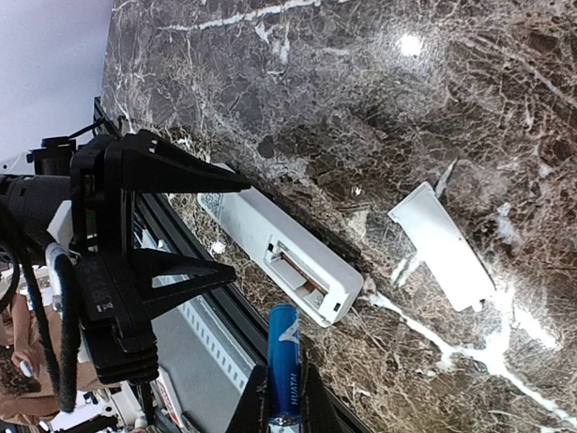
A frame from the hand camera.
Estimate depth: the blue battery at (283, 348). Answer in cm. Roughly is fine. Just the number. 10
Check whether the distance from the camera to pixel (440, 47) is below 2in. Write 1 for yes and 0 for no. 0
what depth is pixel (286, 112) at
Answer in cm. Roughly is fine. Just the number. 20
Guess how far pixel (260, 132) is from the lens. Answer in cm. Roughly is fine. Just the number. 22
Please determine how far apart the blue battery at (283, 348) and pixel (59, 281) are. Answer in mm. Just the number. 87
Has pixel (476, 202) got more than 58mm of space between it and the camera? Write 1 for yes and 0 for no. 1
